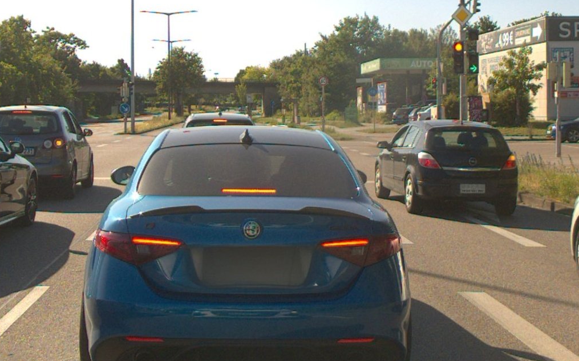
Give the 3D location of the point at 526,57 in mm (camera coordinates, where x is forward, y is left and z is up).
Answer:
(54188, -13865, 6852)

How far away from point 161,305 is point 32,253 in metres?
5.57

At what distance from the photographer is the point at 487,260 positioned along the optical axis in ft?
32.6

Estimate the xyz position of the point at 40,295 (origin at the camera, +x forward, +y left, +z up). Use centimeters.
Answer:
(764, 207, -91)

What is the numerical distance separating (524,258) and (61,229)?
575 centimetres

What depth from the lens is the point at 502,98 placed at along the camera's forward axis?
55407mm

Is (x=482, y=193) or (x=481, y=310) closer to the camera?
(x=481, y=310)

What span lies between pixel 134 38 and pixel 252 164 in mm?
57490

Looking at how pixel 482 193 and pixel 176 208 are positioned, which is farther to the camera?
pixel 482 193

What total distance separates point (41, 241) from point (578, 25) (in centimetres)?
5000

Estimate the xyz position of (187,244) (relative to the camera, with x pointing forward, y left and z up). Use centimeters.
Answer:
(461, 51, -30)

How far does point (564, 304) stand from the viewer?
7.76 m

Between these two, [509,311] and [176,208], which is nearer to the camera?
[176,208]

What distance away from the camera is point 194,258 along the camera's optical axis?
4.62 meters

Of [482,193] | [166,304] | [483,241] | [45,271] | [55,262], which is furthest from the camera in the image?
[482,193]

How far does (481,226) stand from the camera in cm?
1307

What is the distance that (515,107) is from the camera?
5502cm

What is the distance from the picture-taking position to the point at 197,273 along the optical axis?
4589 mm

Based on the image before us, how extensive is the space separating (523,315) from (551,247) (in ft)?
13.2

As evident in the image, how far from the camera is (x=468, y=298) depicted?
26.1 ft

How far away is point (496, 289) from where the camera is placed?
27.4ft

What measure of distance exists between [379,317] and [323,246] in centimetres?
43

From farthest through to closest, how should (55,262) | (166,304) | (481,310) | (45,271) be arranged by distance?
1. (55,262)
2. (45,271)
3. (481,310)
4. (166,304)
